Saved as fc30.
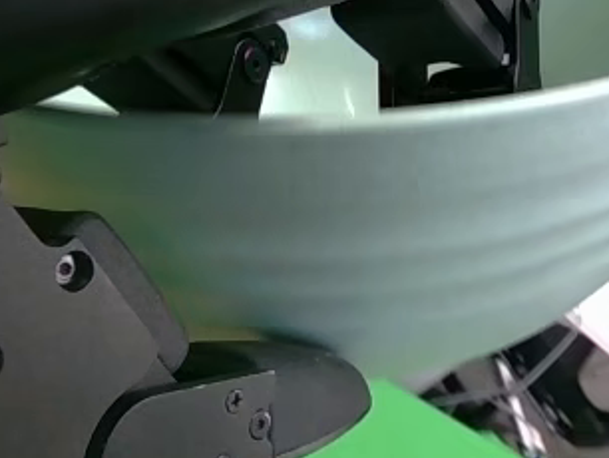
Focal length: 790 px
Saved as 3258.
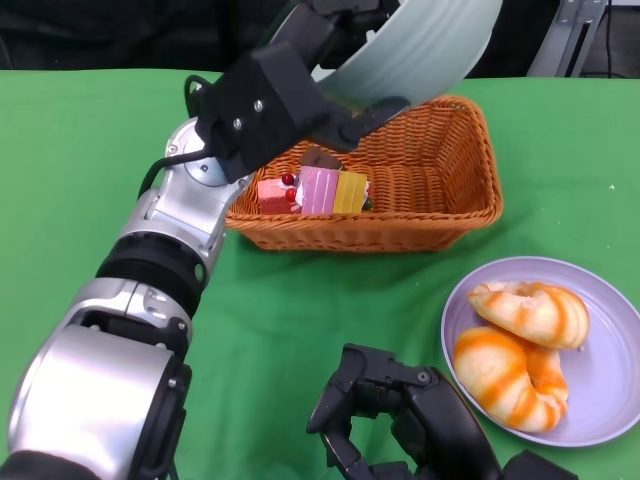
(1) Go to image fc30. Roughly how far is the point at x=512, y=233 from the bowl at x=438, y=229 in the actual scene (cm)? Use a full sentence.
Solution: The real-world distance between the point at x=512, y=233 and the bowl at x=438, y=229 is approximately 1.2 cm.
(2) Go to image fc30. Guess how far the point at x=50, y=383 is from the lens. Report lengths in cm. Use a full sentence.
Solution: Relative to the camera, the point at x=50, y=383 sits at a depth of 8.7 cm.
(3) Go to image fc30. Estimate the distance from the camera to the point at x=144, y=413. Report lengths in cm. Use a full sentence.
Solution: The distance from the camera to the point at x=144, y=413 is 9.3 cm.
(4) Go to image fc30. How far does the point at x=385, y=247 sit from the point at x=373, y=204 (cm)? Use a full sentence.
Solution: The straight-line distance between the point at x=373, y=204 and the point at x=385, y=247 is 0.8 cm.
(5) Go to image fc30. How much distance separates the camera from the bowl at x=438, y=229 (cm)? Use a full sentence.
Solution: Seen from the camera, the bowl at x=438, y=229 lies at a depth of 11.2 cm.
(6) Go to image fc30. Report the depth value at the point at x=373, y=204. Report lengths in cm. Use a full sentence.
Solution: The point at x=373, y=204 lies at roughly 10.9 cm from the camera.
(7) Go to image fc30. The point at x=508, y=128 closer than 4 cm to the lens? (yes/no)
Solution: no
